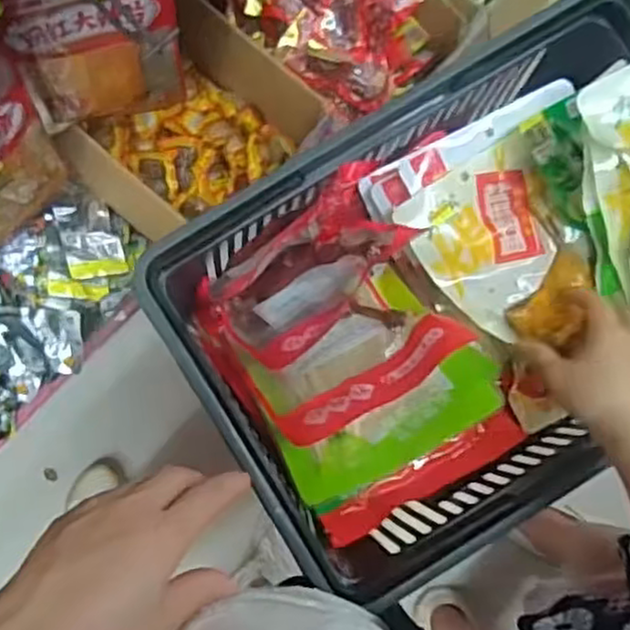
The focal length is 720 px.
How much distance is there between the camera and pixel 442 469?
586 millimetres

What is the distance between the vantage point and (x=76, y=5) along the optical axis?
667 millimetres

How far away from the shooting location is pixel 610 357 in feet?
1.766

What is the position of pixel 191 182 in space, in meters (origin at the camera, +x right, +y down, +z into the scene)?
(-0.185, -0.195, 1.045)

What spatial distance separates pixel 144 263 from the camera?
54.6cm

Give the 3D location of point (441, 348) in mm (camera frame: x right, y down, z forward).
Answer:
(85, 24, 525)

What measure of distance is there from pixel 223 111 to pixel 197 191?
123 millimetres

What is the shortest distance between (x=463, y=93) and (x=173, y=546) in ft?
1.552

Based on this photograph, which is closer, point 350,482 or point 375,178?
point 350,482

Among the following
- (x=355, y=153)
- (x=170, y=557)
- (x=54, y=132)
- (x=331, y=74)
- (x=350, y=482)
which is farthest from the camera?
(x=331, y=74)

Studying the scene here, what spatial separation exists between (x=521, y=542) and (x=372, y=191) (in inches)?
31.43

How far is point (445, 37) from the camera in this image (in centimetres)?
108.4

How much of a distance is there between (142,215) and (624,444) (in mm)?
649

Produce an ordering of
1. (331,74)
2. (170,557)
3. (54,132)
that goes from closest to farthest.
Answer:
(170,557) < (54,132) < (331,74)

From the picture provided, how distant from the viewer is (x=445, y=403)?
22.08 inches

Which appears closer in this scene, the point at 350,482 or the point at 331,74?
the point at 350,482

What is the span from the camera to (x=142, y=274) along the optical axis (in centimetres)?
54.5

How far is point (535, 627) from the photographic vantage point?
2.574 ft

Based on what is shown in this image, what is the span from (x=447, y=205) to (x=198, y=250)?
0.685 ft

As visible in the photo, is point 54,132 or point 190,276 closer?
point 190,276

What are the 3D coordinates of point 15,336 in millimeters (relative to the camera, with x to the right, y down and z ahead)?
(-398, 29, 904)

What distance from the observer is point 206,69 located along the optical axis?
3.501 ft

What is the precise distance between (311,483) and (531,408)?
0.212 meters
